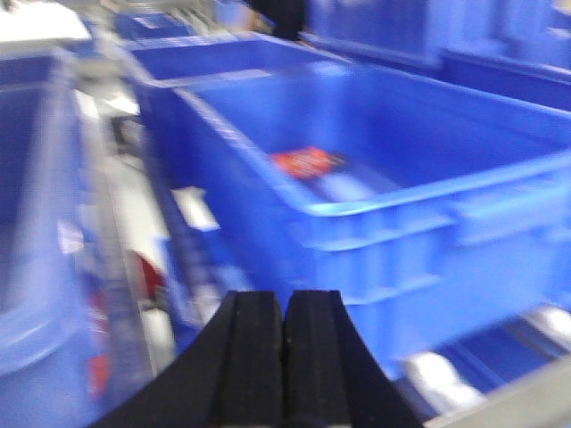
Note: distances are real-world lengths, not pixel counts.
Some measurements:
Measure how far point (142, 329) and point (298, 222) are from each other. That's roughly 17.7 centimeters.
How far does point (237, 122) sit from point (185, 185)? Around 12.6 centimeters, point to point.
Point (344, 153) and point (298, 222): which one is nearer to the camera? Point (298, 222), I think.
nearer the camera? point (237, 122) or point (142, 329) Point (142, 329) is nearer the lens.
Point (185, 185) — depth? I'd estimate 66.9 centimeters.
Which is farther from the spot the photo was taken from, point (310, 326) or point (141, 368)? Farther: point (141, 368)
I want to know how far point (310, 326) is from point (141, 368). It's about 29.4 centimeters.
